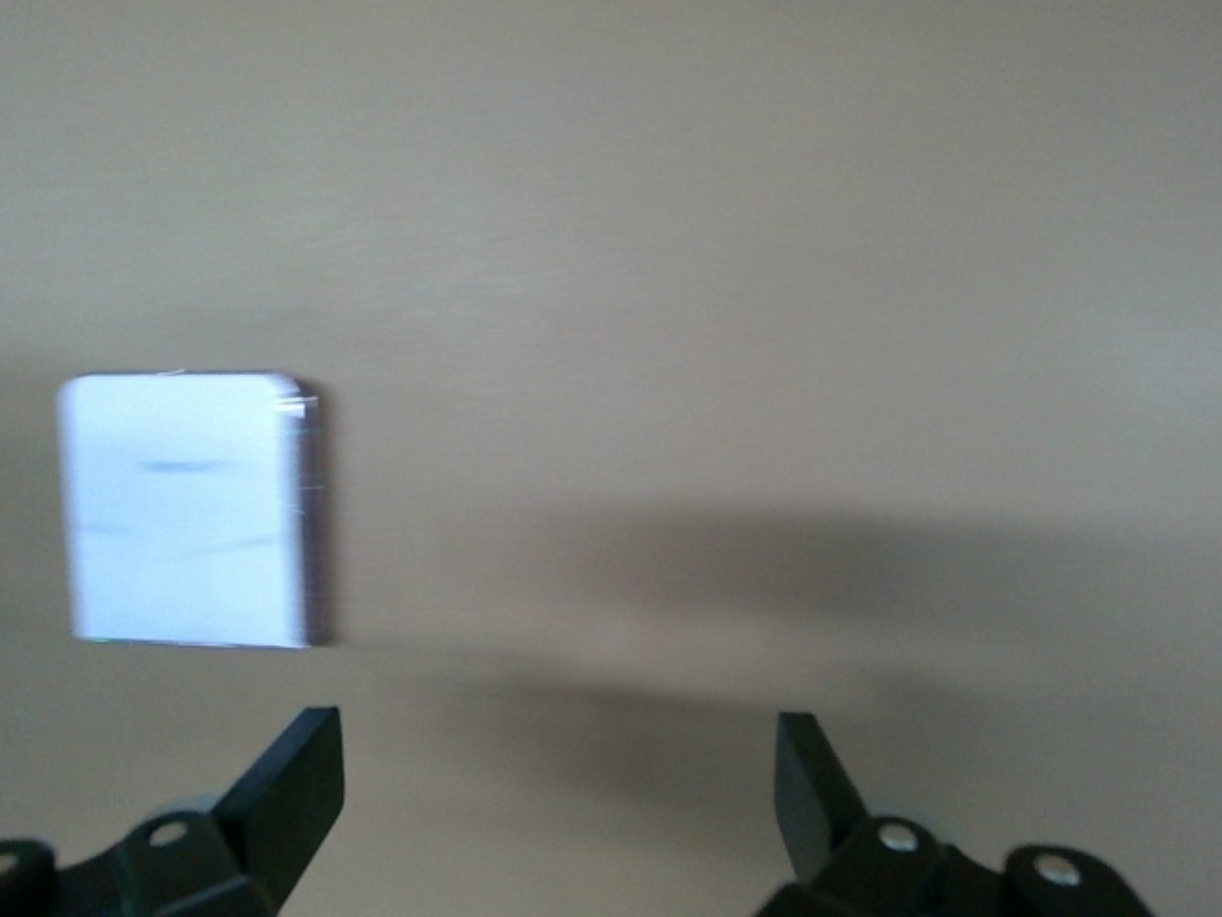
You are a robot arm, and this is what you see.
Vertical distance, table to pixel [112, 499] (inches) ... 0.6
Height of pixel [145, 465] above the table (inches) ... 0.7
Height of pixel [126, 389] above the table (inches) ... 0.6
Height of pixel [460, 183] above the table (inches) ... 0.0
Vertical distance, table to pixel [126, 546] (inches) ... 0.6
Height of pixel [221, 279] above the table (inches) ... 0.0
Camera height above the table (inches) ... 9.2
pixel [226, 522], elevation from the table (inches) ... 0.7
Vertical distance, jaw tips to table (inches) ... 2.9
